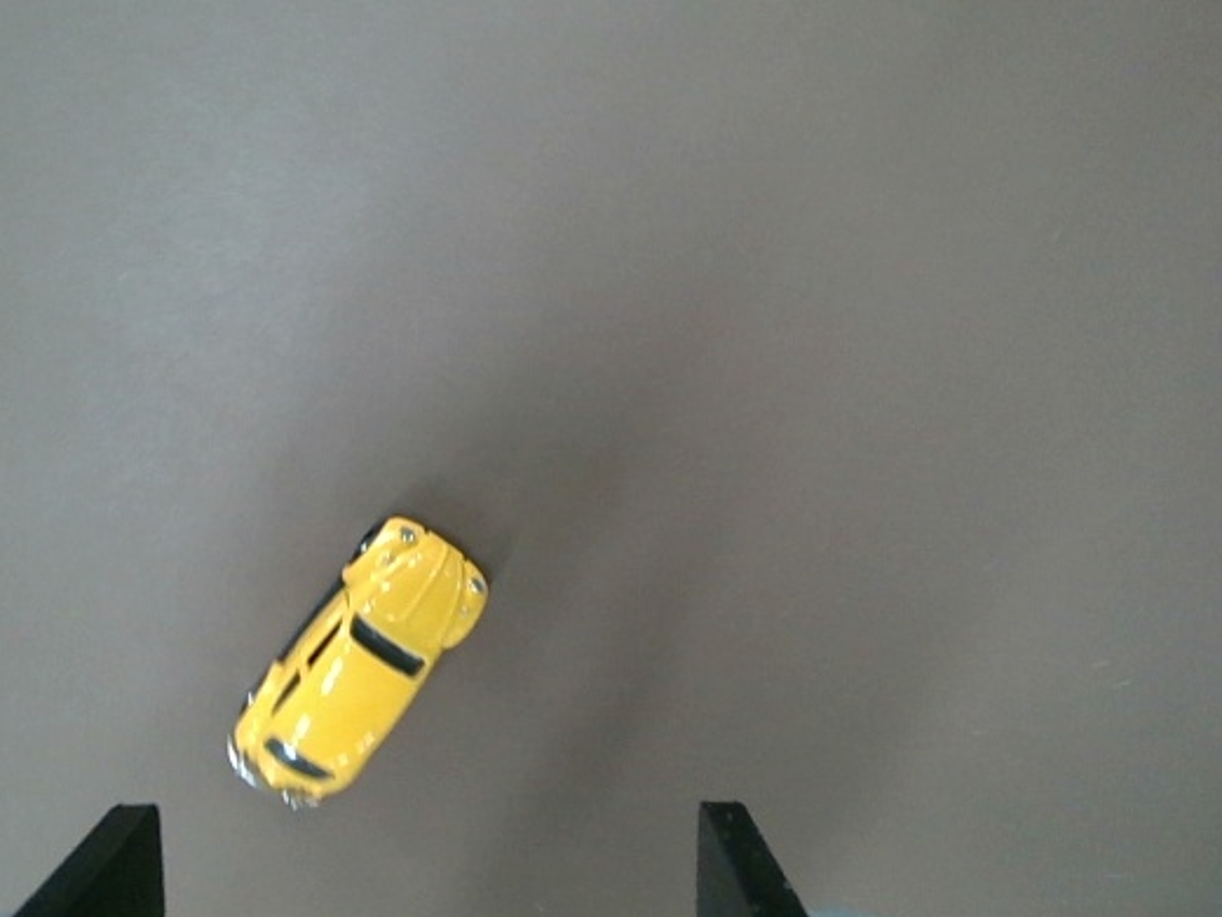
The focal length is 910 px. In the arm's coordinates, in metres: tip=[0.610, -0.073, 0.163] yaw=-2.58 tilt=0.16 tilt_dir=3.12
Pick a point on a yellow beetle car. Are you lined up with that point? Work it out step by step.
Yellow beetle car: at (406, 599)
Going straight down, the gripper lands at: (400, 581)
Offset right in the image ≈ 0.002 m
Offset up in the image ≈ -0.006 m
Image right, in the arm's axes = (cos(yaw), sin(yaw)) = (cos(-2.58), sin(-2.58)) = (-0.846, -0.533)
Image up, in the arm's axes = (-sin(yaw), cos(yaw)) = (0.533, -0.846)
Move = offset right · image right + offset up · image up = 0.002 · (-0.846, -0.533) + (-0.006) · (0.533, -0.846) = (-0.005, 0.004) m
Goal = tip + move = (0.610, -0.073) + (-0.005, 0.004) = (0.605, -0.069) m
Length of the move = √((-0.005)² + 0.004²) = 0.006 m
Lined up (within 0.02 m)? 0.006 < 0.02, so yes
